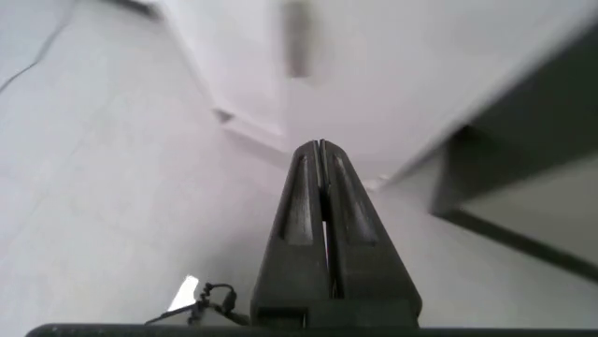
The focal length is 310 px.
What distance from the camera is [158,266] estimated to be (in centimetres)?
96.0

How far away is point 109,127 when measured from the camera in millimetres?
1090

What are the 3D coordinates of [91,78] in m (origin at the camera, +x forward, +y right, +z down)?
(1.164, -0.785, -0.333)

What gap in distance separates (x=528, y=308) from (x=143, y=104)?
140.7cm

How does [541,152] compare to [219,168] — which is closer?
[541,152]

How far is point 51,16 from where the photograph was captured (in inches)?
49.73

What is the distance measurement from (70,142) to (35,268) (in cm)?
42.8

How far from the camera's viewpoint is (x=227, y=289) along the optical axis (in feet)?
3.017

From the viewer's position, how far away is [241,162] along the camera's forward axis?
3.343 feet

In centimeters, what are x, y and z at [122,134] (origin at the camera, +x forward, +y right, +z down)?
(107.9, -61.4, -11.0)

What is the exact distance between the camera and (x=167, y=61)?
3.787 ft

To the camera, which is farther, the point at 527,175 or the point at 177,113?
the point at 177,113

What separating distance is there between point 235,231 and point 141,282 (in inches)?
13.14

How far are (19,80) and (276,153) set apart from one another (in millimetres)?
1066

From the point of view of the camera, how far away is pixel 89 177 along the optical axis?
1.046 m

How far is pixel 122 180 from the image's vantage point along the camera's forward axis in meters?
1.035

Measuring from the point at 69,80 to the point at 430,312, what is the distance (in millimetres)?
1498

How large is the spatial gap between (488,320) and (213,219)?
87.2cm

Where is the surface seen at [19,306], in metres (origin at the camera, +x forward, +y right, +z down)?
(0.954, -0.869, 0.445)

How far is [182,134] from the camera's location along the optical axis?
3.493ft
